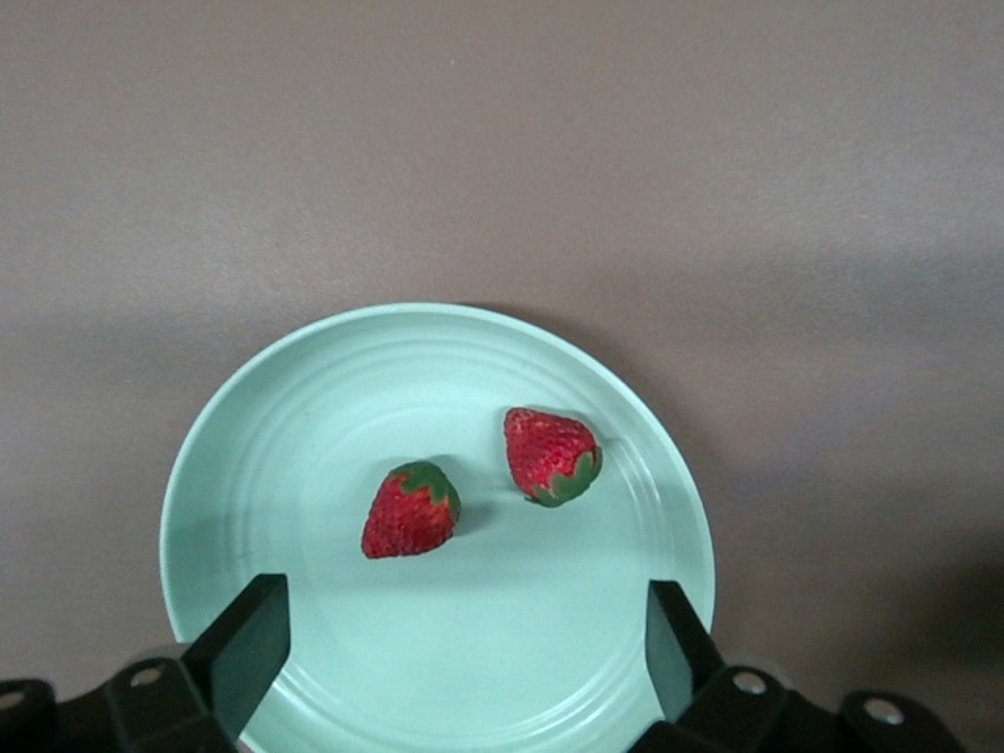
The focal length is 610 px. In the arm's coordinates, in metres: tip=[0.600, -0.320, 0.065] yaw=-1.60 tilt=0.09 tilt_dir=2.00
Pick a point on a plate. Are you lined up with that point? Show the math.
Plate: at (493, 642)
Where the gripper would land: (494, 524)
Offset right in the picture: about -0.003 m
Offset up in the picture: about -0.049 m
Picture right, in the arm's axes = (cos(yaw), sin(yaw)) = (cos(-1.60), sin(-1.60)) = (-0.029, -1.000)
Picture up, in the arm's axes = (-sin(yaw), cos(yaw)) = (1.000, -0.029)
Move = offset right * picture right + offset up * picture up = -0.003 * (-0.029, -1.000) + (-0.049) * (1.000, -0.029) = (-0.049, 0.004) m
Target = tip + move = (0.600, -0.320) + (-0.049, 0.004) = (0.551, -0.316) m
Length of the move = sqrt((-0.049)^2 + 0.004^2) = 0.049 m
Lined up (within 0.02 m)? 0.049 >= 0.02, so no
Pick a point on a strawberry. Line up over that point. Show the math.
Strawberry: at (416, 505)
Where the gripper would land: (494, 524)
Offset right in the picture: about -0.023 m
Offset up in the picture: about 0.016 m
Picture right, in the arm's axes = (cos(yaw), sin(yaw)) = (cos(-1.60), sin(-1.60)) = (-0.029, -1.000)
Picture up, in the arm's axes = (-sin(yaw), cos(yaw)) = (1.000, -0.029)
Move = offset right * picture right + offset up * picture up = -0.023 * (-0.029, -1.000) + 0.016 * (1.000, -0.029) = (0.017, 0.023) m
Target = tip + move = (0.600, -0.320) + (0.017, 0.023) = (0.617, -0.297) m
Length of the move = sqrt(0.017^2 + 0.023^2) = 0.029 m
Lined up before the move (within 0.02 m)? 0.029 >= 0.02, so no
